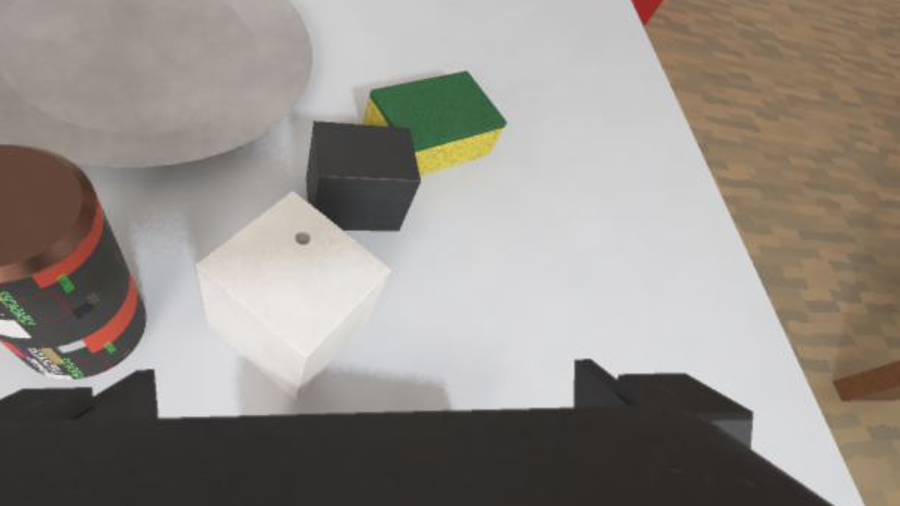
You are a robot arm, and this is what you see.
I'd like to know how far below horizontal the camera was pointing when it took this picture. 53 deg.
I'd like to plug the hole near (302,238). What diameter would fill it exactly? 0.8 cm.
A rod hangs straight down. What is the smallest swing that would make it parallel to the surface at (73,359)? 0 deg.
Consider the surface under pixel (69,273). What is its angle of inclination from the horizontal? 90 deg.
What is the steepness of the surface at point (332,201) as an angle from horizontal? 90 deg.
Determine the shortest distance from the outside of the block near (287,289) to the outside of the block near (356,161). 2.9 cm.
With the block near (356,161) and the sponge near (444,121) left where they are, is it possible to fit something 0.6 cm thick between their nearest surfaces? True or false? False.
